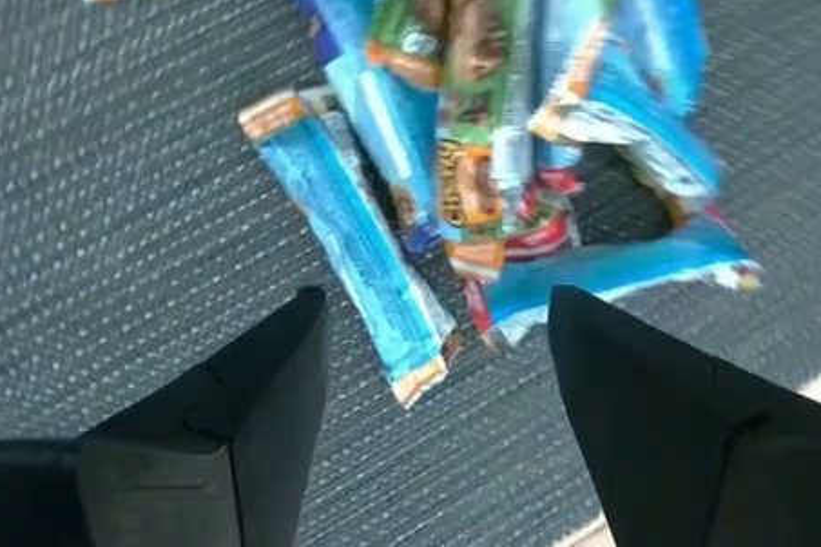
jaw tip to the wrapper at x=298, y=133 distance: 13.9 centimetres
